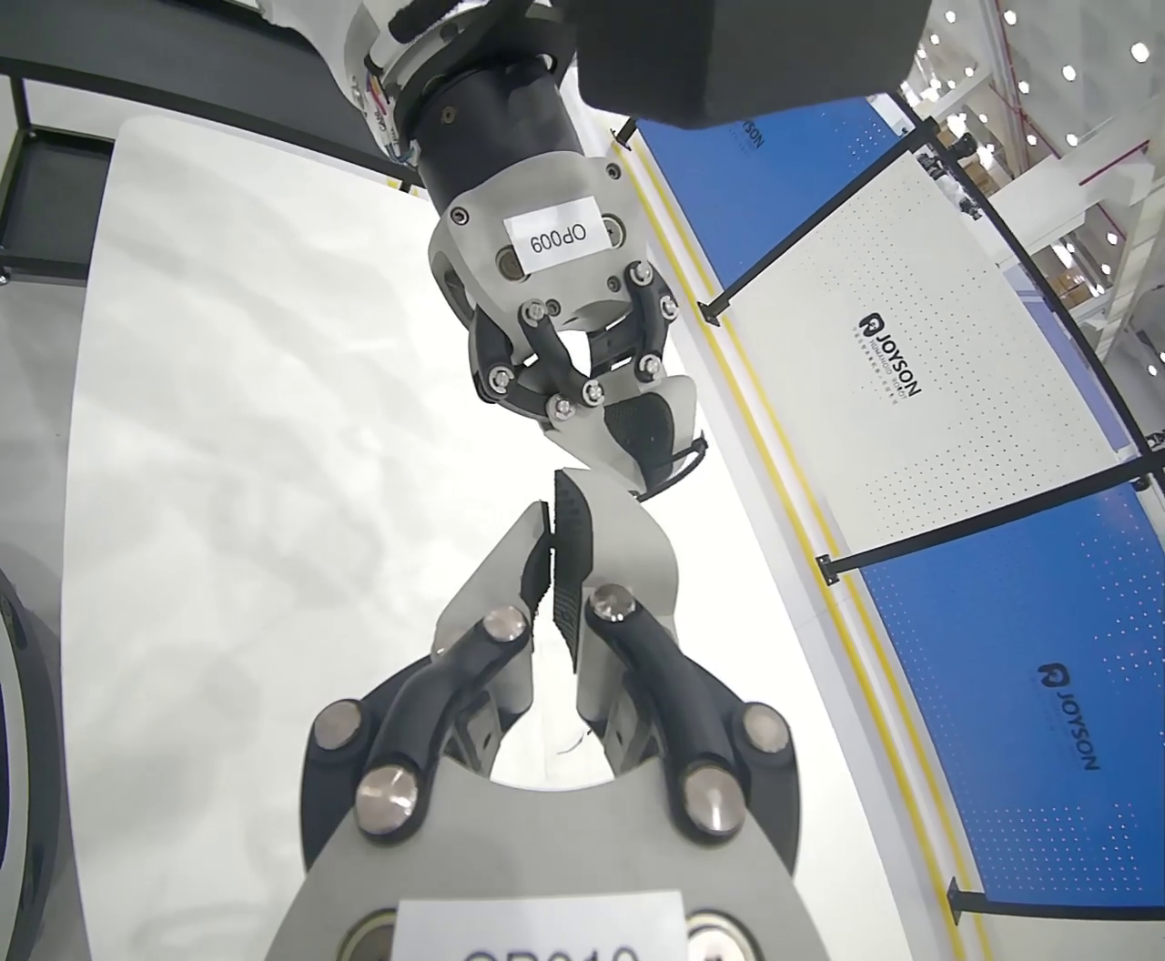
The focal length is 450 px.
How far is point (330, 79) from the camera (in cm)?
68.5
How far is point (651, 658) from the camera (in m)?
0.075
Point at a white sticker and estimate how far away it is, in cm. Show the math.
Location: (568, 231)
Opposite edges: (549, 207), (566, 261)
Size in the image = √((566 − 549)² + (261 − 207)²) = 57 px
Real size ≈ 1.8 cm
Depth = focal length × real size / size in the image = 450 × 1.8 / 57 = 14.2 cm
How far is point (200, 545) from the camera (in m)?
0.221
